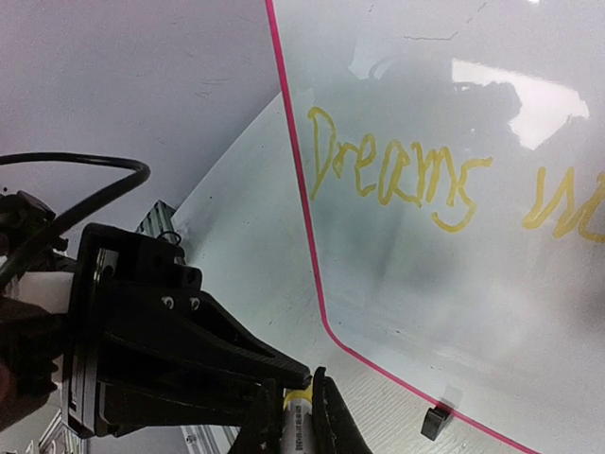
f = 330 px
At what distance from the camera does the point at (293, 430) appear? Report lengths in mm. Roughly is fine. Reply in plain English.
69 millimeters.
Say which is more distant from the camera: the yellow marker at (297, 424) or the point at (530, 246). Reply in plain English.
The point at (530, 246) sits farther back.
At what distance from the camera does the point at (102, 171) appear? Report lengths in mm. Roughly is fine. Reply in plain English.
559 millimeters or so.
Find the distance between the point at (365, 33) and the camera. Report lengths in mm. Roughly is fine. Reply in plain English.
It's roughly 126 millimeters from the lens.
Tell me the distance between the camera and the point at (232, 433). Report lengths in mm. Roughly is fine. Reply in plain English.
Roughly 306 millimeters from the viewpoint.
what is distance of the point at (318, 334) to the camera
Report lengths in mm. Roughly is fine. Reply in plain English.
It's roughly 320 millimeters from the lens.
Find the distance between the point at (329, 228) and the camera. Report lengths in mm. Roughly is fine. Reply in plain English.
It's roughly 211 millimeters from the lens.
